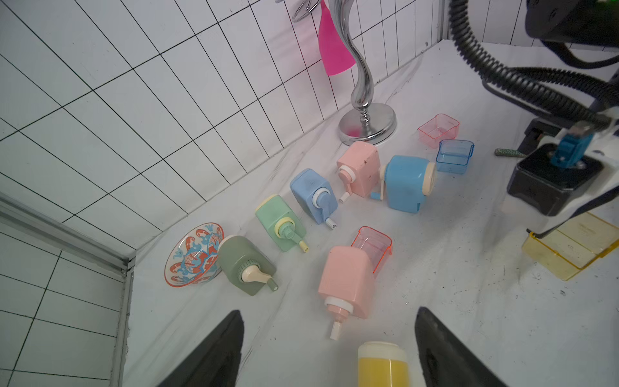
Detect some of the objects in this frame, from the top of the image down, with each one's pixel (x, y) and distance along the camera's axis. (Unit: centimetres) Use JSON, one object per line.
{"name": "pink plastic utensil", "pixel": [337, 59], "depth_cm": 49.3}
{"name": "silver metal stand", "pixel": [372, 123], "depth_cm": 51.7}
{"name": "red transparent plastic container", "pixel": [442, 126], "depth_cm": 46.9}
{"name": "blue transparent plastic container", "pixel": [453, 156], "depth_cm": 40.2}
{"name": "blue dispenser bottle", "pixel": [407, 181], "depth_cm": 32.2}
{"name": "blue dispenser bottle", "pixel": [314, 193], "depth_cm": 36.3}
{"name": "light green dispenser bottle", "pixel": [279, 221], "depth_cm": 34.7}
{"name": "red transparent plastic container", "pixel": [376, 244], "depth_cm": 35.2}
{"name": "patterned bowl", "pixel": [192, 260], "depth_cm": 43.1}
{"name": "light green dispenser bottle", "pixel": [244, 266], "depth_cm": 31.6}
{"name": "pink soap dispenser bottle", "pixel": [346, 286], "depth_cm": 24.9}
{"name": "yellow bottle", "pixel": [381, 364], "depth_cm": 19.0}

